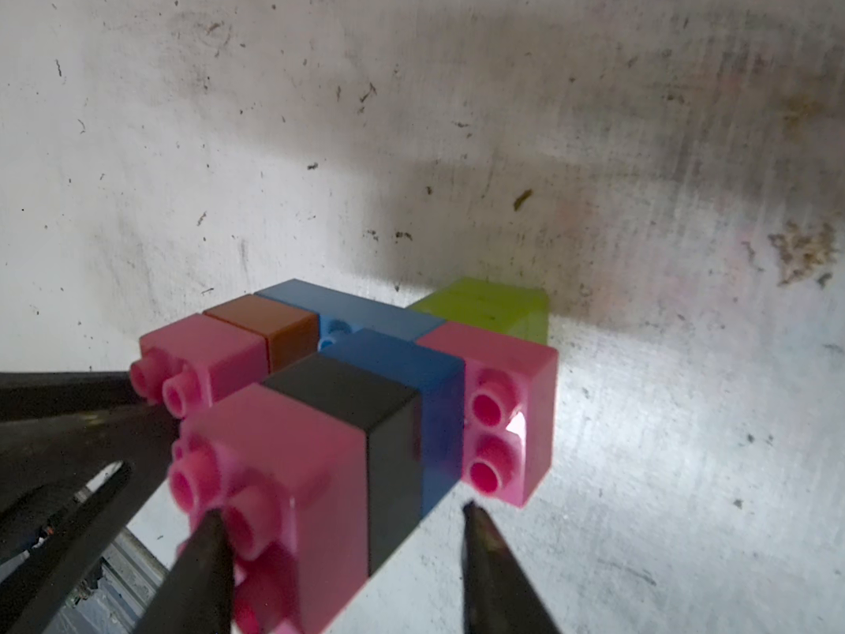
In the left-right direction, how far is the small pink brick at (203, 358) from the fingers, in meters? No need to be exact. left by 0.04
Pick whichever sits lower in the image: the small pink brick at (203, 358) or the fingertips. the fingertips
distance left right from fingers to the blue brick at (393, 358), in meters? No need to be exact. right by 0.01
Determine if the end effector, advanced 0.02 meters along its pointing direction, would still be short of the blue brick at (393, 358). yes
